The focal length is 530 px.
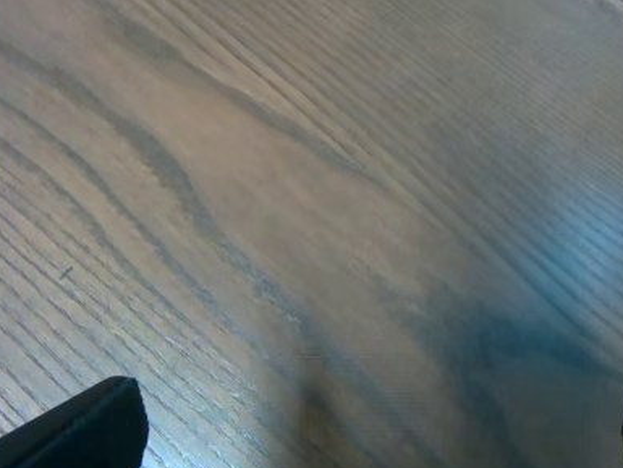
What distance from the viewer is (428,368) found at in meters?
0.20

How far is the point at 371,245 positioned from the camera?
0.721ft

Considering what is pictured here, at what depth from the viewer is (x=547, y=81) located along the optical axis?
0.26 metres

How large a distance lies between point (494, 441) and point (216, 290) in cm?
12.0

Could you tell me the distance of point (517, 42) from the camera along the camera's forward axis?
0.876ft

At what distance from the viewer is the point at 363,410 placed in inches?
7.64

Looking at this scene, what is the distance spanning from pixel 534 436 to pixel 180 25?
0.24 meters

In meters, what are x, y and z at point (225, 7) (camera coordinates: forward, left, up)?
(0.268, 0.043, 0.115)

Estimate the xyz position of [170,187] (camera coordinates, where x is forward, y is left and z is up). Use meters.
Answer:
(0.228, 0.058, 0.020)

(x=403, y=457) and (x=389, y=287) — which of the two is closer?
(x=403, y=457)

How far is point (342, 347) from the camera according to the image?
203 millimetres

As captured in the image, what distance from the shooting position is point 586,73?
0.26 m

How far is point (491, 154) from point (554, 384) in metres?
0.10

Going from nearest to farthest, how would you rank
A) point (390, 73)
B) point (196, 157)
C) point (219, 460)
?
1. point (219, 460)
2. point (196, 157)
3. point (390, 73)

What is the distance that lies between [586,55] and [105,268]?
0.26 m

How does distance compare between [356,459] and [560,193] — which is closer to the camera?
[356,459]

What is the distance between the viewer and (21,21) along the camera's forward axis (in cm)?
26.0

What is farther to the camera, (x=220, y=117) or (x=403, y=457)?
(x=220, y=117)

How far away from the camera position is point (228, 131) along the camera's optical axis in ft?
0.79

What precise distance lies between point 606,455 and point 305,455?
0.370ft

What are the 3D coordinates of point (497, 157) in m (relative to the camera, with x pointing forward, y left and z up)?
(0.238, -0.088, 0.036)

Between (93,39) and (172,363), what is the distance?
0.16 metres

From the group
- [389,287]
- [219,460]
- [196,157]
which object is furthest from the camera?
[196,157]
